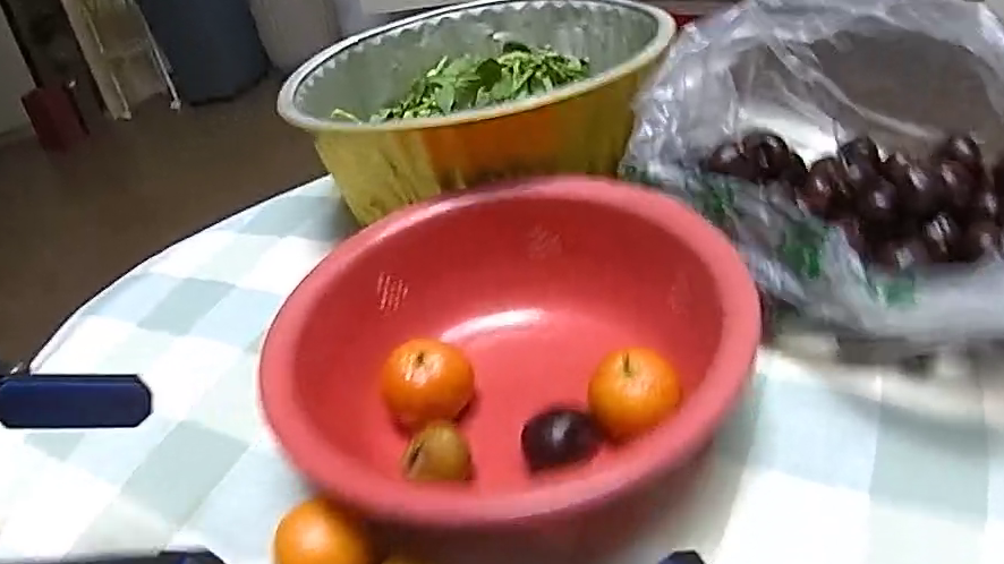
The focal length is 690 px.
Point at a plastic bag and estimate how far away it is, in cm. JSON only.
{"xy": [904, 65], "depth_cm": 27.3}
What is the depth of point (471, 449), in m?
0.29
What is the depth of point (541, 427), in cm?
26.4
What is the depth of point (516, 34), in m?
0.48
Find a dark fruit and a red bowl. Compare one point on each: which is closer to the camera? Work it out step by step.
Dark fruit: pixel (558, 438), depth ≈ 25.9 cm
Red bowl: pixel (570, 270), depth ≈ 33.2 cm
Depths: 25.9 < 33.2
Closer: dark fruit
